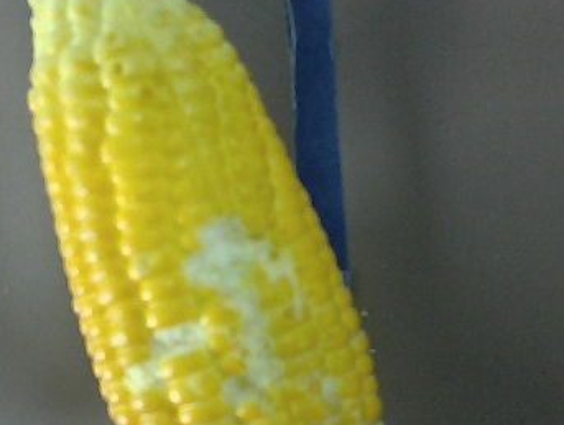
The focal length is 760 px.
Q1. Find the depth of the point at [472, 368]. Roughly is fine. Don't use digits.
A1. eighteen centimetres

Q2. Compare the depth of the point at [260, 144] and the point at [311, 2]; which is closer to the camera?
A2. the point at [260, 144]

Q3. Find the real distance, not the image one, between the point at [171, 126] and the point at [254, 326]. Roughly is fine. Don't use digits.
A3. three centimetres

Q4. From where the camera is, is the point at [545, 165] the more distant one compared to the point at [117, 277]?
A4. yes

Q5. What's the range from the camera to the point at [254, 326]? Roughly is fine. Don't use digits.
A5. twelve centimetres

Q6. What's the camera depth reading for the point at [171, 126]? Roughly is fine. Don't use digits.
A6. twelve centimetres

